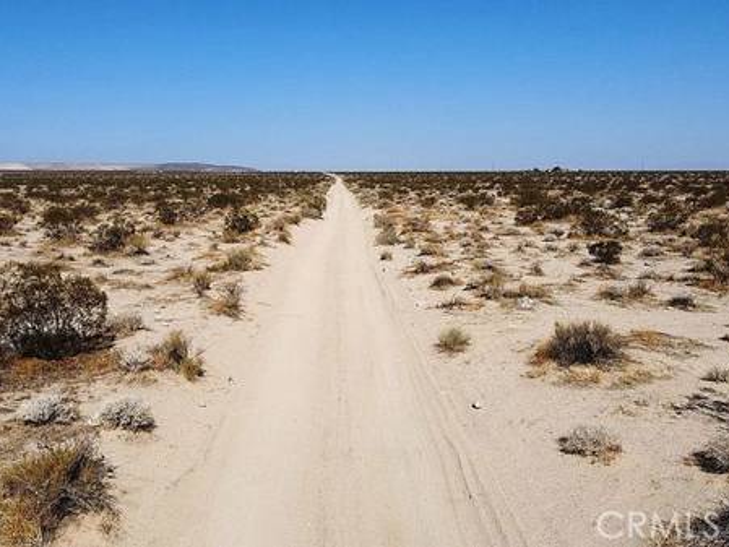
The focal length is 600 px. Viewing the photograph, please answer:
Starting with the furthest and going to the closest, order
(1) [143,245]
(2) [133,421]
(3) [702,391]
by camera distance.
(1) [143,245] → (3) [702,391] → (2) [133,421]

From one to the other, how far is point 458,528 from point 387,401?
8.55 ft

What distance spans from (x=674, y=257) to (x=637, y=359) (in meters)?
10.6

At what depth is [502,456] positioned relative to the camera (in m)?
6.23

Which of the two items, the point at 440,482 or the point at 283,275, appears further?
the point at 283,275

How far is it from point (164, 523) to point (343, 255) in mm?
14418

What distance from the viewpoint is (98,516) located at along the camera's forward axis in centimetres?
479

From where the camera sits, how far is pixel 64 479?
4808mm

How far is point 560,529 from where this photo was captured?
197 inches

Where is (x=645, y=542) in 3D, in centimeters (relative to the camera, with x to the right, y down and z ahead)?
(216, 208, 476)

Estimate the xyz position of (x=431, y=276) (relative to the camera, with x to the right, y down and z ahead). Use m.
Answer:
(1.69, 0.08, 15.49)

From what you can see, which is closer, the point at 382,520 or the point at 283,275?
the point at 382,520

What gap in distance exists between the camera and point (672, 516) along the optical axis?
5.05m

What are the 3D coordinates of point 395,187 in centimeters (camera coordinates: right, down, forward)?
(321, -910, 6389)

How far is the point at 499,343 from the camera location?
32.8ft

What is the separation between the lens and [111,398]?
7045 millimetres

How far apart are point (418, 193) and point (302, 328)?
138 feet

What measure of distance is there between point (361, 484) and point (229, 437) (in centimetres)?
168

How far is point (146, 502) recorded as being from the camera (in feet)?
16.8

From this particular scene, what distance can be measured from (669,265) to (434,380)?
11349 mm

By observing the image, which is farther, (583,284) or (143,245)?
(143,245)

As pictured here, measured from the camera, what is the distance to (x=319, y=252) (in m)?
19.8

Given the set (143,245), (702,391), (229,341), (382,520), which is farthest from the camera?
(143,245)
